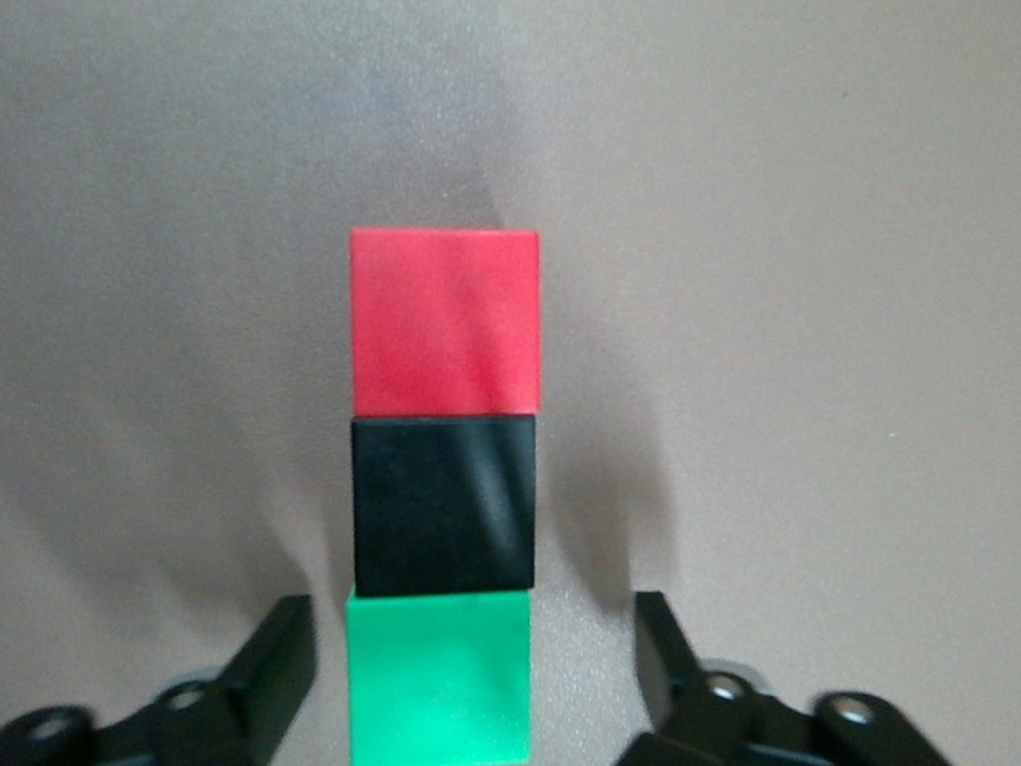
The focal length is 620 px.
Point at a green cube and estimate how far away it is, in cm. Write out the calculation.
Position in the image: (439, 675)
Endpoints: (348, 678), (530, 678)
Size in the image = 530 - 348 = 182 px
Actual size ≈ 3.3 cm
Depth = focal length * actual size / size in the image = 620 * 3.3 / 182 = 11.2 cm
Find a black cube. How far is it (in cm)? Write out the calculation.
Position in the image: (444, 503)
Endpoints: (355, 508), (533, 505)
Size in the image = sqrt((533 - 355)^2 + (508 - 505)^2) = 178 px
Actual size ≈ 3.2 cm
Depth = focal length * actual size / size in the image = 620 * 3.2 / 178 = 11.1 cm
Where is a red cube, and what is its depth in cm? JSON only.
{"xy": [444, 319], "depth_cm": 10.8}
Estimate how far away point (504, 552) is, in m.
0.113
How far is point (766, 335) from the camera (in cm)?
15.7
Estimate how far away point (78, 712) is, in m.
0.102
